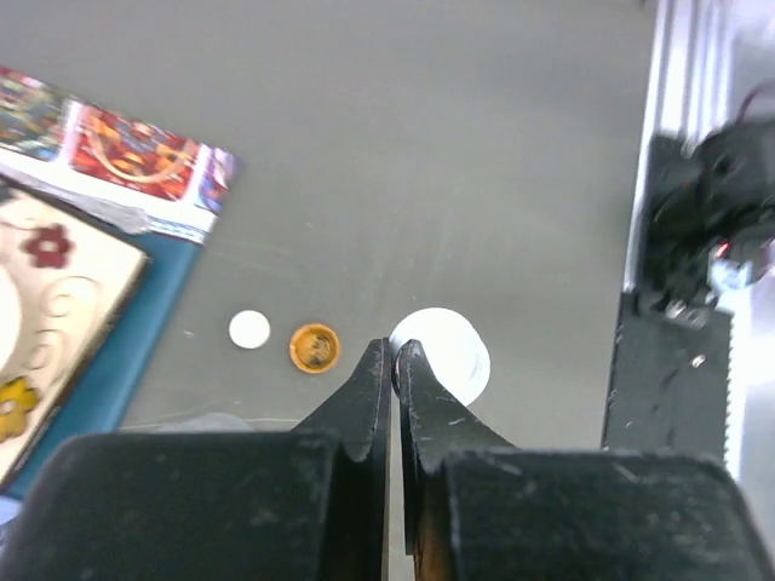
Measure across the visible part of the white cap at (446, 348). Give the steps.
Physical size: about 3.2 cm
Edges: (404, 319), (489, 378)
Size in pixels = sqrt((489 - 404)^2 + (378 - 319)^2) = 103 px
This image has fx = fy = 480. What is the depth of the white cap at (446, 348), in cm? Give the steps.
Distance = focal length * physical size / size in pixels = 480 * 3.2 / 103 = 14.9 cm
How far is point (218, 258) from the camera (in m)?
0.414
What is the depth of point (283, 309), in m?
0.412
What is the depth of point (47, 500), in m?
0.034
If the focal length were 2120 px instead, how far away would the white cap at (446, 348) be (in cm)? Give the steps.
Distance = focal length * physical size / size in pixels = 2120 * 3.2 / 103 = 65.9 cm
